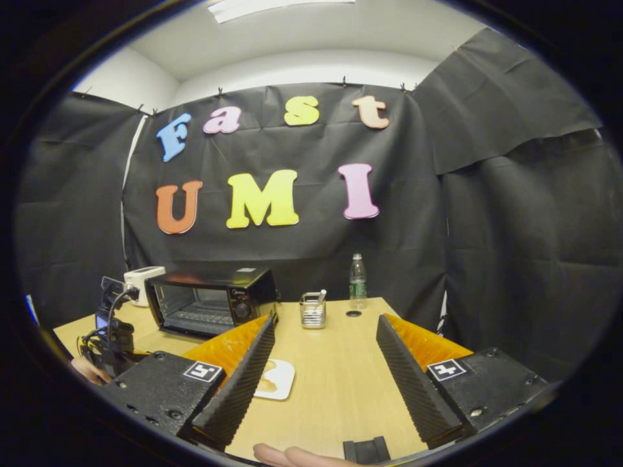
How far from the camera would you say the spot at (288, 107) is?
1.029 m

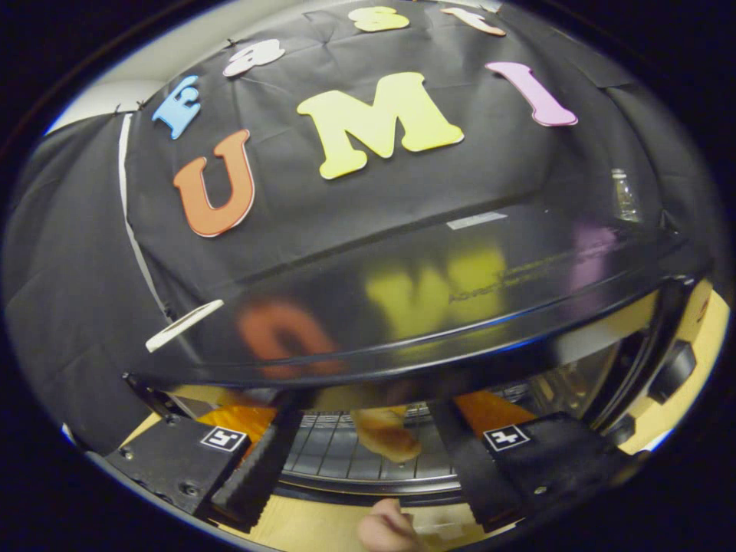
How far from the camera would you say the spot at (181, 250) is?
0.628 m

